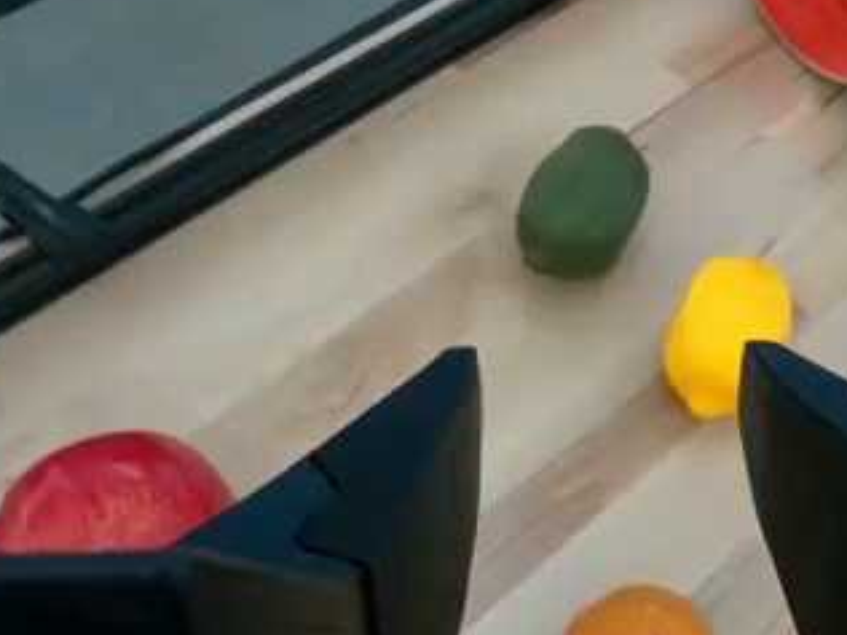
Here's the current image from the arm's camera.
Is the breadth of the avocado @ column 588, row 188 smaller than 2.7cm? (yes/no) no
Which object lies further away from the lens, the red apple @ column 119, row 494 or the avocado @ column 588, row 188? the avocado
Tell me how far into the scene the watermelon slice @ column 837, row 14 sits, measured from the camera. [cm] 43.3cm
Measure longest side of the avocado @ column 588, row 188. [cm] 7.0cm
